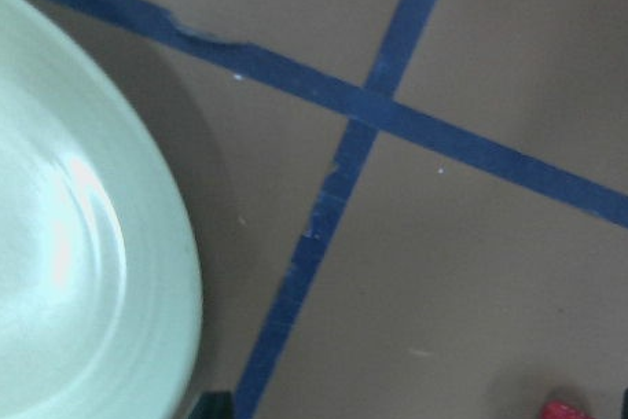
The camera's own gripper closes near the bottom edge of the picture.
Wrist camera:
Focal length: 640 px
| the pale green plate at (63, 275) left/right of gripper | Left |
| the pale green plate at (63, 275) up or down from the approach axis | Up |
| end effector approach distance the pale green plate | 46 mm |
